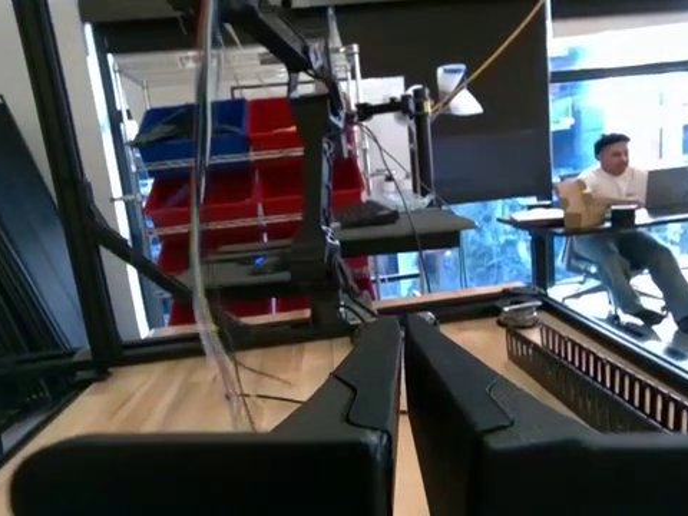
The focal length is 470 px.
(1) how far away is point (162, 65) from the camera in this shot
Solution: Maybe 3.07m.
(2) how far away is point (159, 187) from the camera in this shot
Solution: Maybe 2.58m.
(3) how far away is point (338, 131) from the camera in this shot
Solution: Maybe 0.75m.
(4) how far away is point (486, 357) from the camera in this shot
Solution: Maybe 0.61m.
